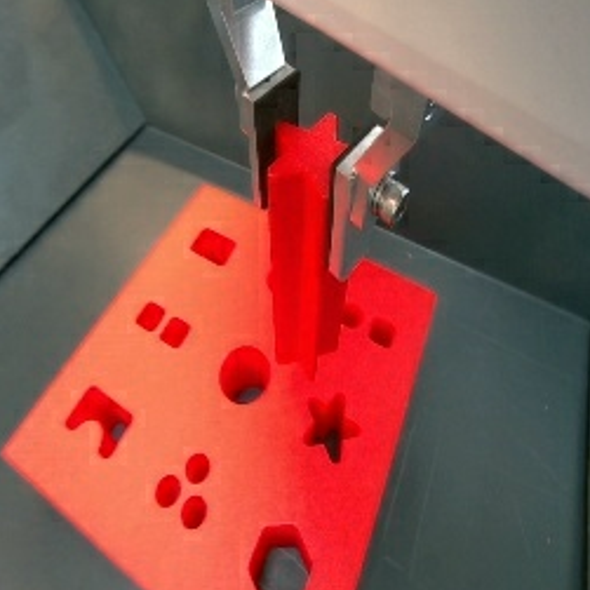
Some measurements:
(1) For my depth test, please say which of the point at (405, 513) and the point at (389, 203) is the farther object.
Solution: point at (405, 513)
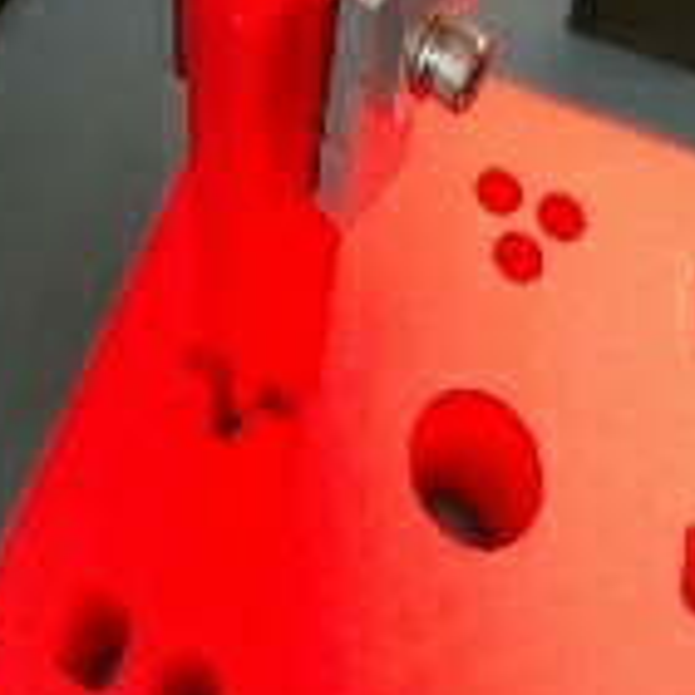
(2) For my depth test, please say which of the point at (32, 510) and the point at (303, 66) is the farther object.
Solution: point at (32, 510)
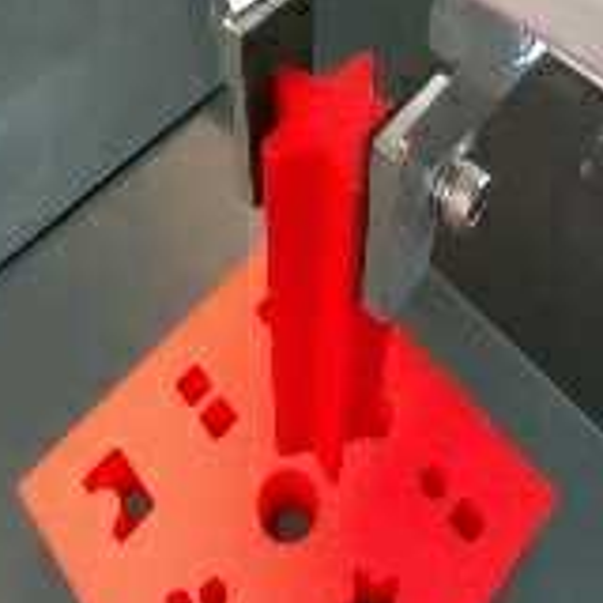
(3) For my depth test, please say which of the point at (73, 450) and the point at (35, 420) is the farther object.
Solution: point at (35, 420)
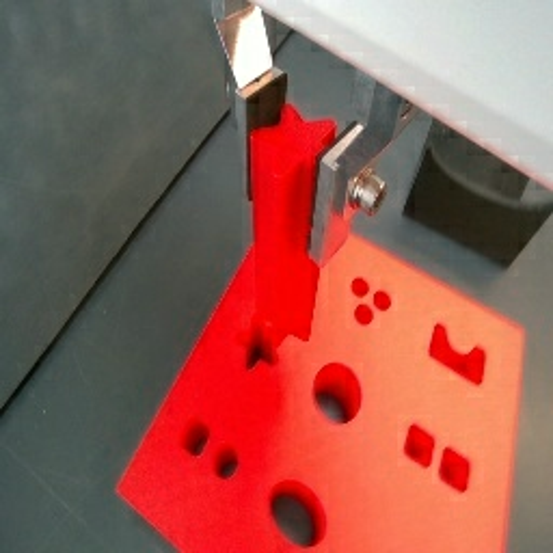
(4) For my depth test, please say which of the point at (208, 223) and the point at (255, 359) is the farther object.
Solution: point at (208, 223)
